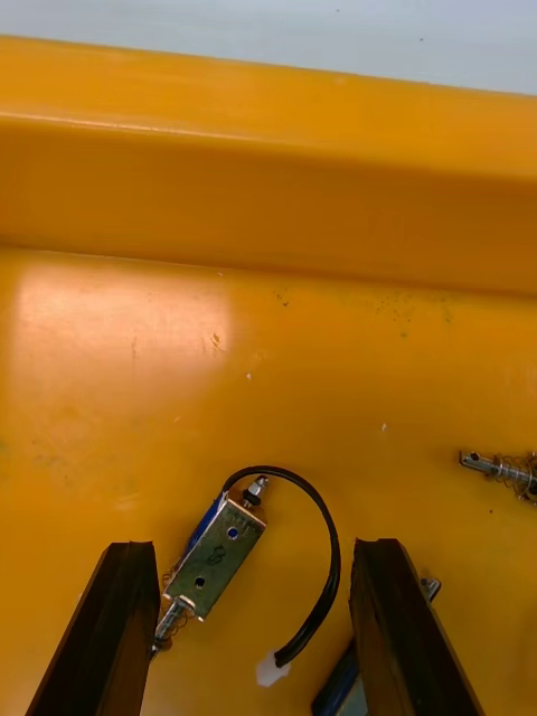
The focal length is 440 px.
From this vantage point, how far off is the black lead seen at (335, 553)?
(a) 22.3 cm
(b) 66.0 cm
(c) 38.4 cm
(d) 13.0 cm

(d)

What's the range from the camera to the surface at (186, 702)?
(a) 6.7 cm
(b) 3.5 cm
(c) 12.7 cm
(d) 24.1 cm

(c)

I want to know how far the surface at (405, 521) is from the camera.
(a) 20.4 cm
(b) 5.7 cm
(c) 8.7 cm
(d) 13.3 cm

(d)

